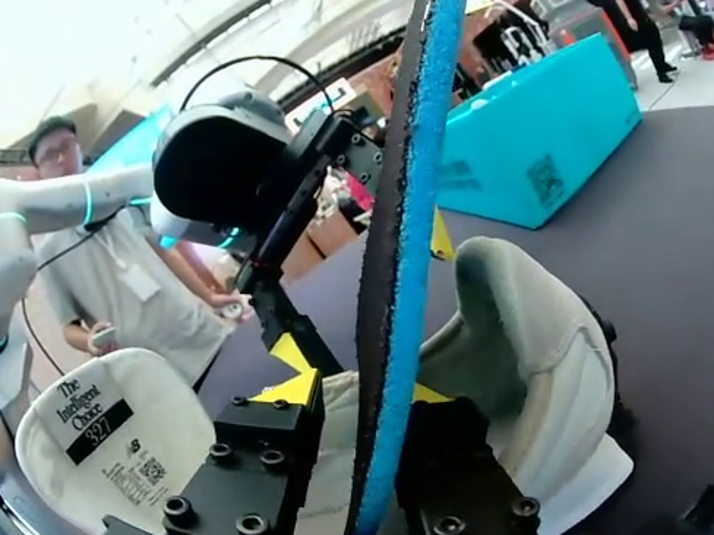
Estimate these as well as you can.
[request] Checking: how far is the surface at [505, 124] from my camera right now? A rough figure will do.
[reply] About 251 mm
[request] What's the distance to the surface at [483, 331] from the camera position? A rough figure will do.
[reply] About 108 mm
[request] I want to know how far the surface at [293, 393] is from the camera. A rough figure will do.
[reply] About 87 mm
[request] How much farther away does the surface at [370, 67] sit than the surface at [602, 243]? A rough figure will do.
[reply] About 5694 mm
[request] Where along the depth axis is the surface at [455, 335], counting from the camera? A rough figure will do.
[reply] About 116 mm
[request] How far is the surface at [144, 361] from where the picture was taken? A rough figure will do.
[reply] About 96 mm
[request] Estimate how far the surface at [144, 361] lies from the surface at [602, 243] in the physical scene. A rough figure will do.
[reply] About 311 mm
